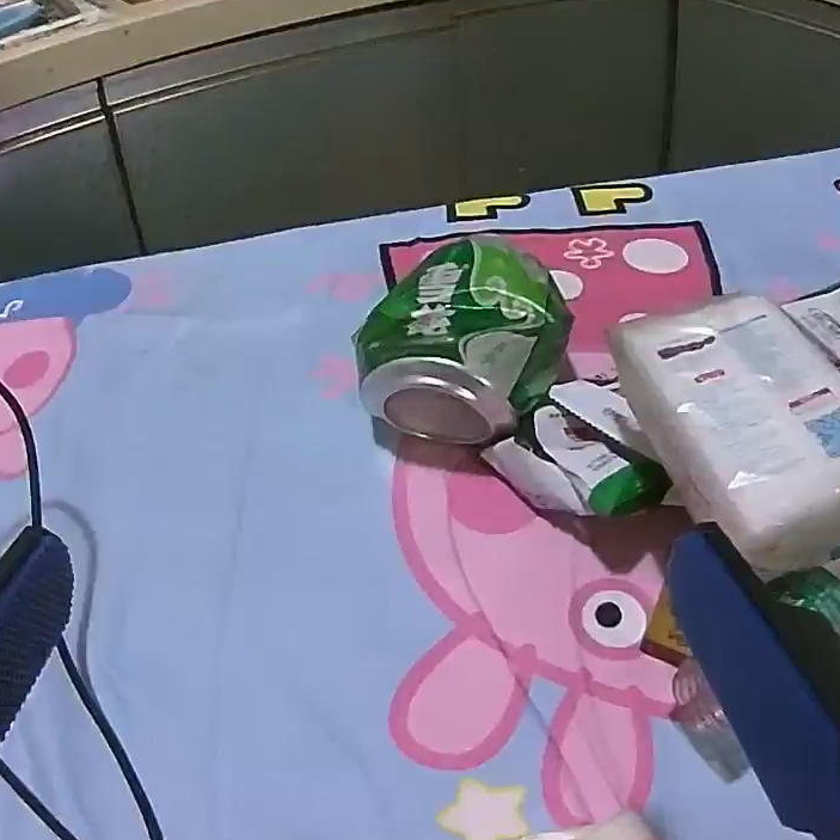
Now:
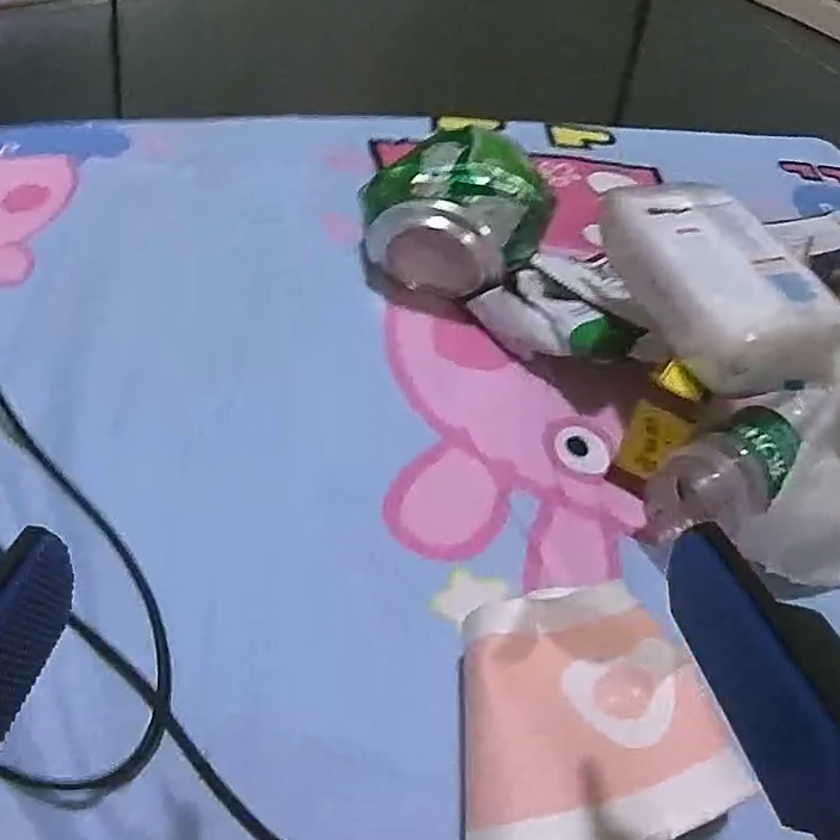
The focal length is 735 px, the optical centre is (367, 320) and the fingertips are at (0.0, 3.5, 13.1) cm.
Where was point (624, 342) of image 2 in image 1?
[653, 494]
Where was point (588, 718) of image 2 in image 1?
out of view
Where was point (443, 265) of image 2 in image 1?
[449, 418]
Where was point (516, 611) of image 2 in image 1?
out of view
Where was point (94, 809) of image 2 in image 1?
out of view
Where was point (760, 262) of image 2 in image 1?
[798, 403]
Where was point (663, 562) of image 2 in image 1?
[703, 740]
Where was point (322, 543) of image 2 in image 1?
[323, 761]
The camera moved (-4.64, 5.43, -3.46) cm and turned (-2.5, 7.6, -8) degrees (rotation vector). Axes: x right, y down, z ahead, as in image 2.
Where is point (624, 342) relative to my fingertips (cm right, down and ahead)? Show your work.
Match in image 1: (653, 494)
Lens distortion: too large to triangulate
Depth ~ 29.8 cm
Right of the camera ~ 10.9 cm
Down from the camera ~ 0.9 cm
Offset = (right, down, depth) - fingertips = (10.9, 0.9, 29.8) - (0.0, 3.5, 13.1) = (10.9, -2.6, 16.7) cm
Between the fingers? no
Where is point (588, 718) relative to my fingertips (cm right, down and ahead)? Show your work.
Match in image 1: out of view, so can't triangulate
Depth ~ 17.5 cm
Right of the camera ~ 6.1 cm
Down from the camera ~ 11.0 cm
Offset = (right, down, depth) - fingertips = (6.1, 11.0, 17.5) - (0.0, 3.5, 13.1) = (6.1, 7.5, 4.4) cm
Between the fingers? no
